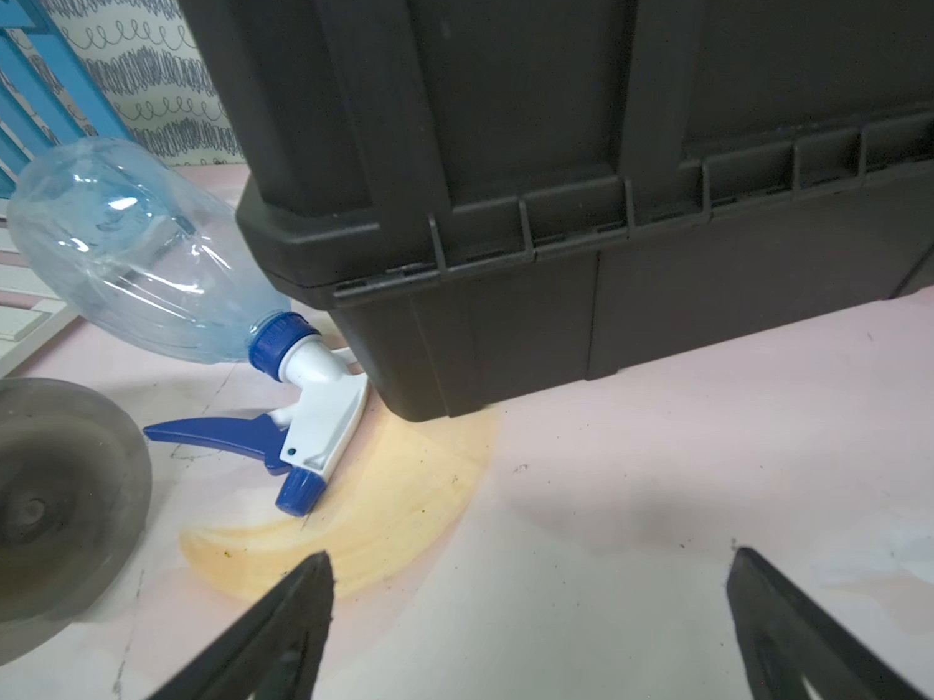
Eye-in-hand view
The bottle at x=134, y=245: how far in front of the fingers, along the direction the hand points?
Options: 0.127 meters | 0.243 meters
0.127 meters
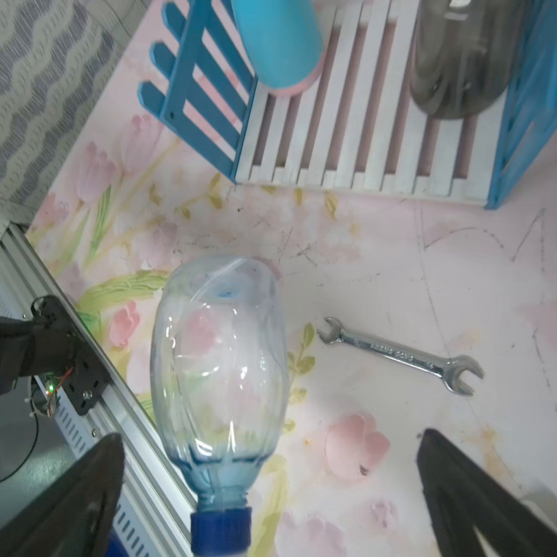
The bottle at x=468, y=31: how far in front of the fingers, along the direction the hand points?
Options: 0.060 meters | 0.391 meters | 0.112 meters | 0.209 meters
0.209 meters
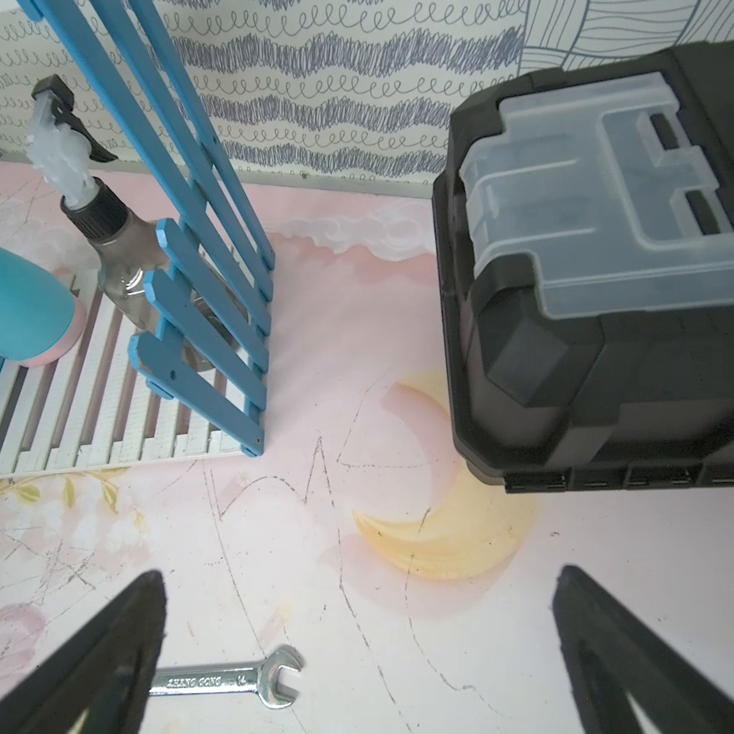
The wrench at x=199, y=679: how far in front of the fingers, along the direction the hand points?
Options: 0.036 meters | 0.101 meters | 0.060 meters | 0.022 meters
0.101 meters
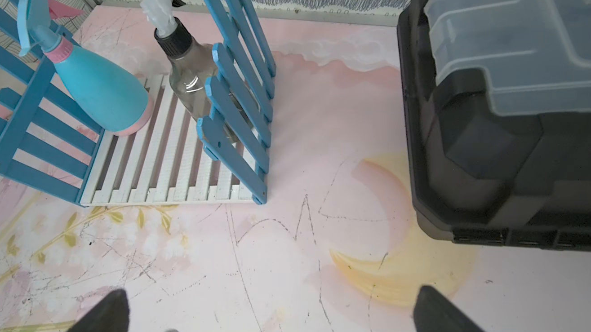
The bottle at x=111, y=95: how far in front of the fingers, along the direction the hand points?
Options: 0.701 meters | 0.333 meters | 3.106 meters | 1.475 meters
0.333 meters
